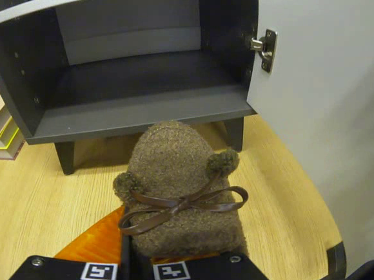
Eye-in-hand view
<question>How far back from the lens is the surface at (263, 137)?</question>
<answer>The surface at (263, 137) sits about 337 mm away.</answer>
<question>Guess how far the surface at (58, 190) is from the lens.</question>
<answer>It's 250 mm away.</answer>
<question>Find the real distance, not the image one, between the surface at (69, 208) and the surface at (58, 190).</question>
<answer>That's roughly 40 mm.</answer>
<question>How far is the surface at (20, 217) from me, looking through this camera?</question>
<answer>About 206 mm.</answer>
